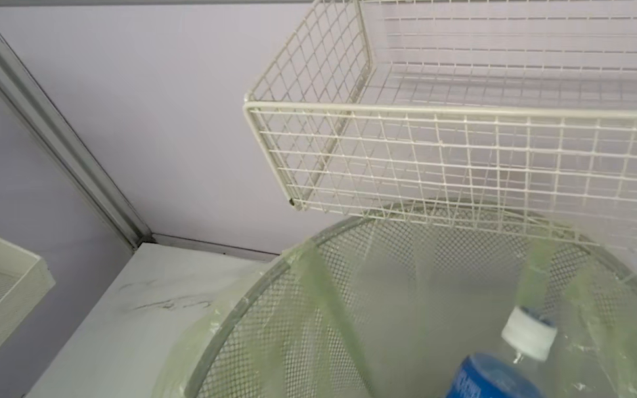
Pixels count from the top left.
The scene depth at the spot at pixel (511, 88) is 338 millimetres.
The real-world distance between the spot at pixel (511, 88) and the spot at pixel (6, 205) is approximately 631 millimetres.
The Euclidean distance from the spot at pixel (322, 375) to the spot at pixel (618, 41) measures 319 millimetres.
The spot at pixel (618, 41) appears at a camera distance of 278 millimetres.
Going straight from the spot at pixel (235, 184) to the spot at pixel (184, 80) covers 147 millimetres.
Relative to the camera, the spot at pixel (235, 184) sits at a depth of 614 millimetres.
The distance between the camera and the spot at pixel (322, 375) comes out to 349 millimetres.
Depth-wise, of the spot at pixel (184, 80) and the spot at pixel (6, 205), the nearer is the spot at pixel (184, 80).
